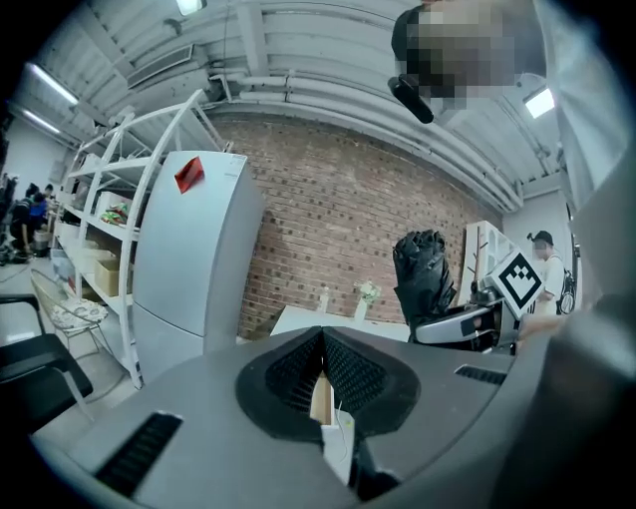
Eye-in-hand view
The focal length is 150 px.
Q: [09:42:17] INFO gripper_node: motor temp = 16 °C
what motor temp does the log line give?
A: 16 °c
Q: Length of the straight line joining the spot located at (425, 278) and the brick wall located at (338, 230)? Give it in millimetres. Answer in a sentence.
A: A string stretched from the spot located at (425, 278) to the brick wall located at (338, 230) would measure 1053mm.
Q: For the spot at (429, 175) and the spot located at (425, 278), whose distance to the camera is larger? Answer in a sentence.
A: Ranking the spot at (429, 175) and the spot located at (425, 278) by depth, the farther comes out as the spot at (429, 175).
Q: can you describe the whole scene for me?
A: it's a fisheye view of an indoor space with a brick wall, white pipes and beams overhead, and shelves on the left. a dark gripper fills the bottom of the view, and there are a few people around the room, one with a blurred-out face near the top. there's also a black-and-white square marker over on the right.
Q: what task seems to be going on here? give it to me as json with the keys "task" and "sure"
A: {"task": "unclear, maybe moving or holding something with a gripper", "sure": false}
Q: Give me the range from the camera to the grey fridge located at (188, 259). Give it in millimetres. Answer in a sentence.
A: In camera coordinates, the grey fridge located at (188, 259) has a depth of 530mm.
